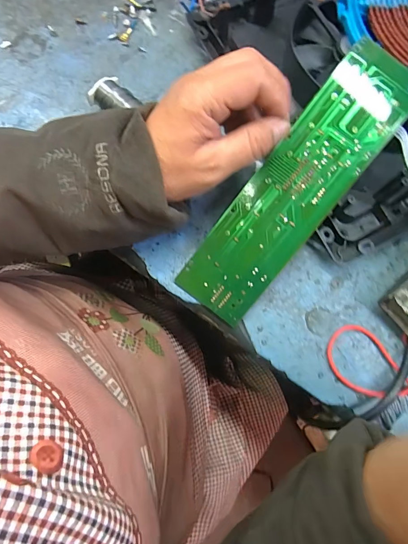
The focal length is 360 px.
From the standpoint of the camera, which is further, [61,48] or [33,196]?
[61,48]

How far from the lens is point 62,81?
378 mm

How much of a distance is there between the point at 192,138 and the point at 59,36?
27.2 cm

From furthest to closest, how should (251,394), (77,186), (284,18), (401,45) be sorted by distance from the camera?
(251,394) → (284,18) → (401,45) → (77,186)

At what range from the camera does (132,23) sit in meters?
0.393

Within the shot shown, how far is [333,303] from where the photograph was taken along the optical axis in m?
0.333

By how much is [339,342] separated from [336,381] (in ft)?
0.113

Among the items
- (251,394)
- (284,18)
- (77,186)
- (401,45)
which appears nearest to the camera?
(77,186)

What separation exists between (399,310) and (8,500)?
0.303 metres

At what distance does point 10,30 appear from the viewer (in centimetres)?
39.0

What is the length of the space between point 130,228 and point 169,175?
54 millimetres

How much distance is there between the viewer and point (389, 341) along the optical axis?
0.327 metres

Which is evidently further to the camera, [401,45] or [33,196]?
[401,45]

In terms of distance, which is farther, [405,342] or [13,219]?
[405,342]

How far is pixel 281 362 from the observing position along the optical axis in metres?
0.322

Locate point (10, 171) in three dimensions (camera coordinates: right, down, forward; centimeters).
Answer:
(-14.0, -7.3, 26.1)

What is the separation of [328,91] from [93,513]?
0.323 meters

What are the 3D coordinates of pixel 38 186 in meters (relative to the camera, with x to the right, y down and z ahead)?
(-0.120, -0.062, 0.260)

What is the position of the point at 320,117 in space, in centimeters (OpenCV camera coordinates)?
(9.6, -12.8, 28.8)

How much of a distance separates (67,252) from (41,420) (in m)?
0.150

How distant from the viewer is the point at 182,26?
0.395 metres

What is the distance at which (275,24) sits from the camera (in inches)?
15.10

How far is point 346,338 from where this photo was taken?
0.325 metres
